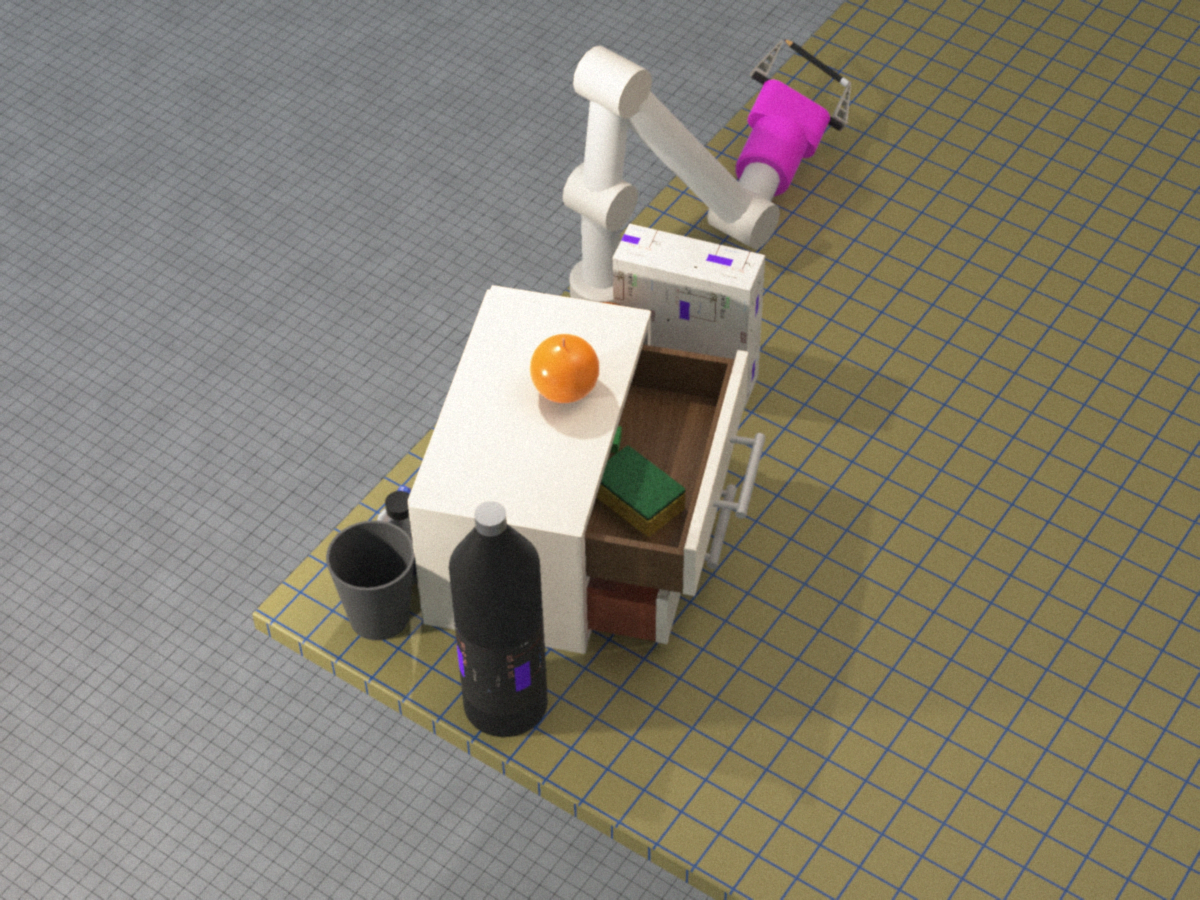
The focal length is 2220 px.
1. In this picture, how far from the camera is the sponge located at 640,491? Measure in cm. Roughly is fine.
~230 cm
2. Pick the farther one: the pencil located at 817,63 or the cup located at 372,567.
the pencil
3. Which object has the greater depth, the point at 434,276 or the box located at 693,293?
the point at 434,276
